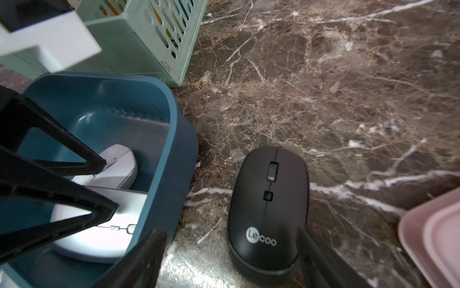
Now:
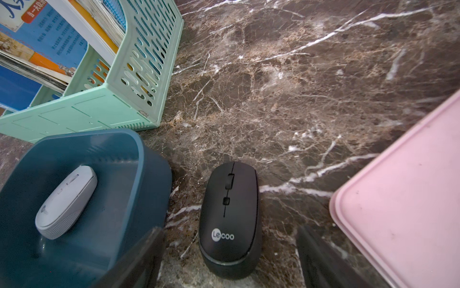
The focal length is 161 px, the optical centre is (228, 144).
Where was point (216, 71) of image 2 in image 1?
[260, 28]
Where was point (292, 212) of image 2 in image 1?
[344, 222]
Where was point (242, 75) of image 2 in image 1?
[295, 38]
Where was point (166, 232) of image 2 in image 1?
[182, 213]
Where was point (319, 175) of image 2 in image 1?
[387, 184]
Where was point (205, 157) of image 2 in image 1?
[236, 133]
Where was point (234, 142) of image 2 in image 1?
[276, 122]
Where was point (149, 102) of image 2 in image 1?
[173, 53]
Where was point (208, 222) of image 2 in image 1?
[242, 216]
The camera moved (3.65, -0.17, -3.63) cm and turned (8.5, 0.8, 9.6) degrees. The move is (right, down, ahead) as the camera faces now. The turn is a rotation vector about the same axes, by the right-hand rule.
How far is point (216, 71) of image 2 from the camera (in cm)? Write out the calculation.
In image 1: (260, 28)
Lens distortion: small, but non-square pixels can throw off triangulation
Depth by eye ≈ 26.3 cm
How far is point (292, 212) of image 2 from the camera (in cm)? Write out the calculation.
In image 1: (344, 222)
Lens distortion: small, but non-square pixels can throw off triangulation
Depth by eye ≈ 15.4 cm
